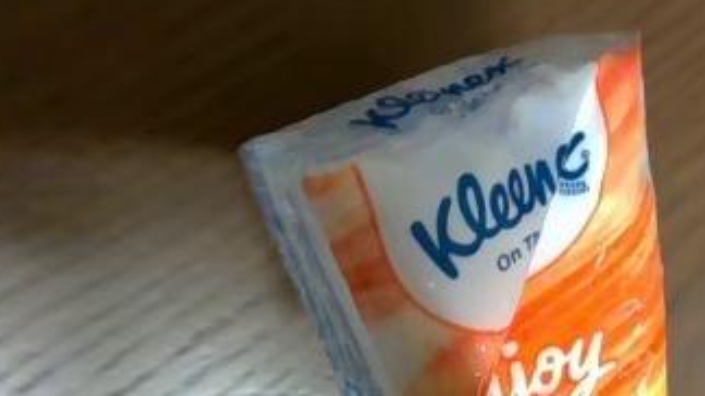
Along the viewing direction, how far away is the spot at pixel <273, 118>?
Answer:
128 millimeters.
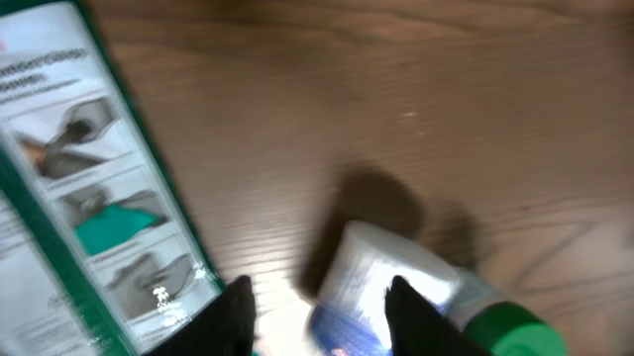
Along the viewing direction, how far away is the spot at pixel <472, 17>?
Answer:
239 millimeters.
